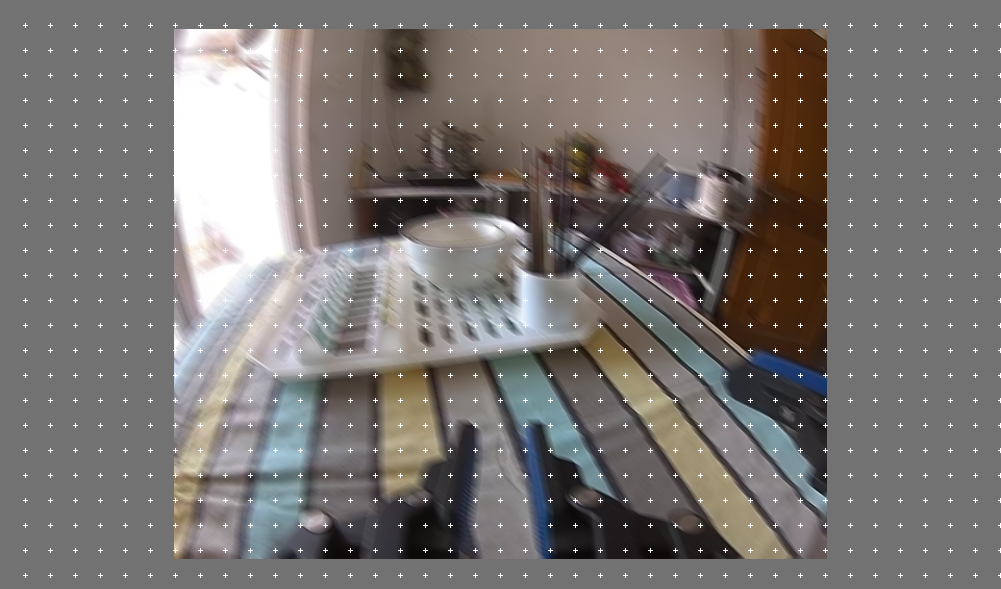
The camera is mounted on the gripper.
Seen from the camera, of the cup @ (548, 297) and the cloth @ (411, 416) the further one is the cup.
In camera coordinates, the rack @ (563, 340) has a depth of 31.8 centimeters.
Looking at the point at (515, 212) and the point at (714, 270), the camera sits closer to the point at (714, 270).
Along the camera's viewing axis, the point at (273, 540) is 12.8 centimeters out.
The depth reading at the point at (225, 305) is 41.3 centimeters.
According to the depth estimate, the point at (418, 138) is 176.8 centimeters from the camera.
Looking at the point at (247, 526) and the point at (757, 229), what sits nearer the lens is the point at (247, 526).
